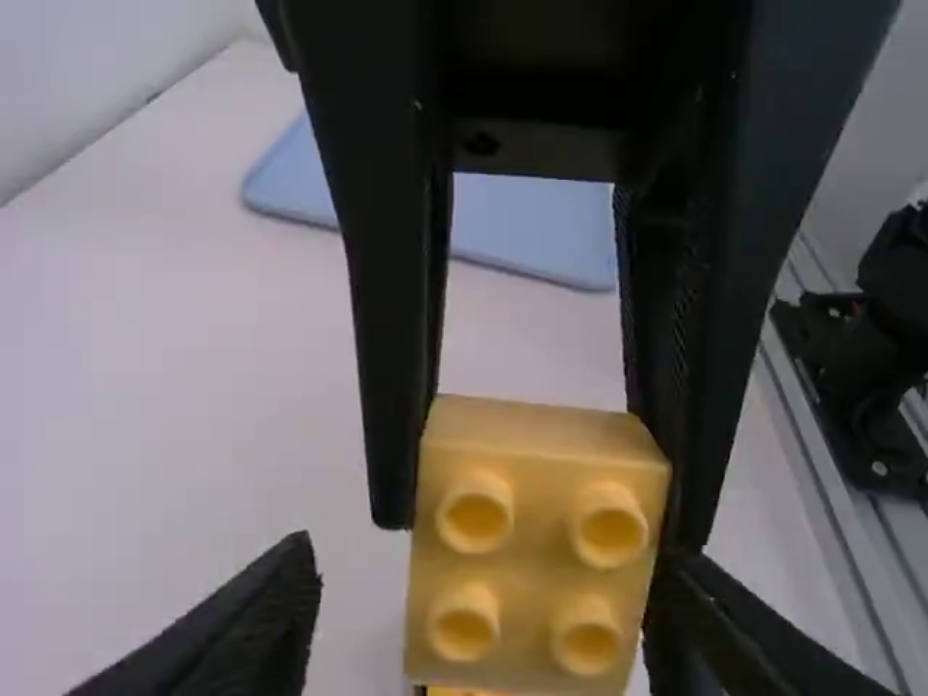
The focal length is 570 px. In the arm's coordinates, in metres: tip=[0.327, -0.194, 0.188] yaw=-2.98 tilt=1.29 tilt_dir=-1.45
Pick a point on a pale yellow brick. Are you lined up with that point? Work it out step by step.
Pale yellow brick: pixel (540, 567)
Where the gripper would land if lowered vertically: (479, 558)
Error right in the picture ~ 0.005 m
Error up in the picture ~ -0.012 m
Picture right, in the arm's axes = (cos(yaw), sin(yaw)) = (cos(-2.98), sin(-2.98)) = (-0.987, -0.161)
Picture up, in the arm's axes = (-sin(yaw), cos(yaw)) = (0.161, -0.987)
Move = error right * picture right + error up * picture up = 0.005 * (-0.987, -0.161) + (-0.012) * (0.161, -0.987) = (-0.007, 0.011) m
Goal = tip + move = (0.327, -0.194) + (-0.007, 0.011) = (0.320, -0.183) m
Length of the move = sqrt((-0.007)**2 + 0.011**2) = 0.013 m
Lined up (within 0.02 m)? 0.013 < 0.02, so yes
